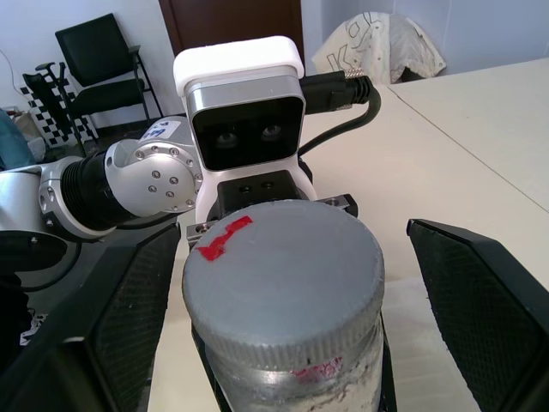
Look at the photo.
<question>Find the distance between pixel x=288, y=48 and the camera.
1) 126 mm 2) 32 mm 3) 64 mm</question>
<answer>1</answer>
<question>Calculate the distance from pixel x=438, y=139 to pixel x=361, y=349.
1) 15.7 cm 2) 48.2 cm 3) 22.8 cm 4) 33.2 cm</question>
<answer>2</answer>
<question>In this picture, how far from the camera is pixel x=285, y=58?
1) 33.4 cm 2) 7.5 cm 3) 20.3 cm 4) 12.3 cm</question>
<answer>4</answer>
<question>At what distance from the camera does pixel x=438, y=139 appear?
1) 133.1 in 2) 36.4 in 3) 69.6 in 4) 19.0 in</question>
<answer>4</answer>
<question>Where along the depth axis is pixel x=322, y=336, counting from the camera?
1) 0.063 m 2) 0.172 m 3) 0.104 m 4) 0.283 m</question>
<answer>1</answer>
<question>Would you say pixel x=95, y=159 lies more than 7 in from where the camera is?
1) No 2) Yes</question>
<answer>2</answer>
